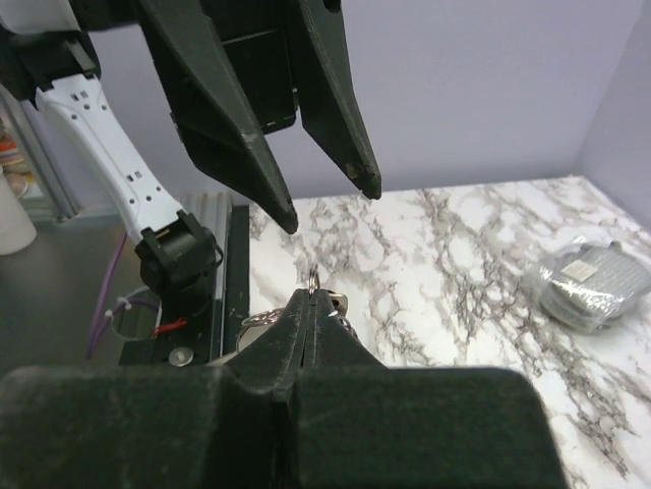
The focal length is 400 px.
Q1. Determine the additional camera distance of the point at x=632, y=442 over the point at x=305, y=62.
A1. Roughly 25.3 centimetres

